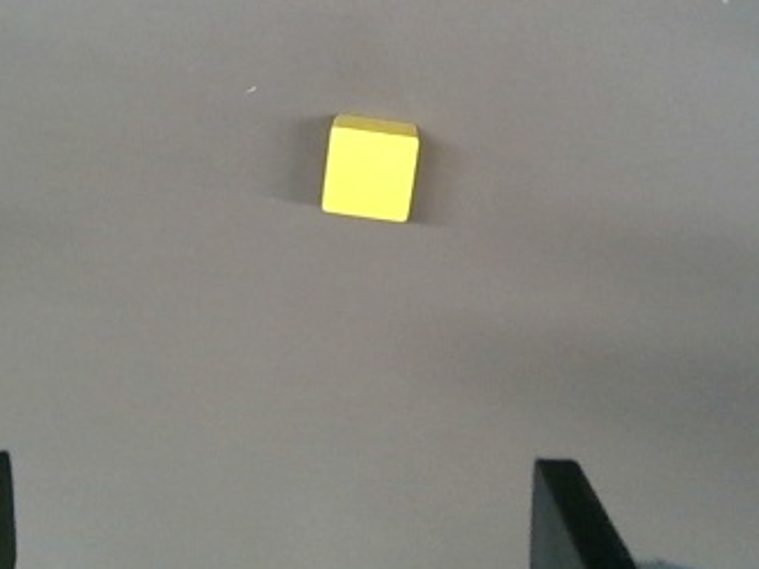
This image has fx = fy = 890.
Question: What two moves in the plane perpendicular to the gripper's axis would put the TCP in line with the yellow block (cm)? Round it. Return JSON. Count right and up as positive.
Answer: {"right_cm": 3, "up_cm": 2}

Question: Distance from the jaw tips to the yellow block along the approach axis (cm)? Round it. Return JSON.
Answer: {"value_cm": 34}

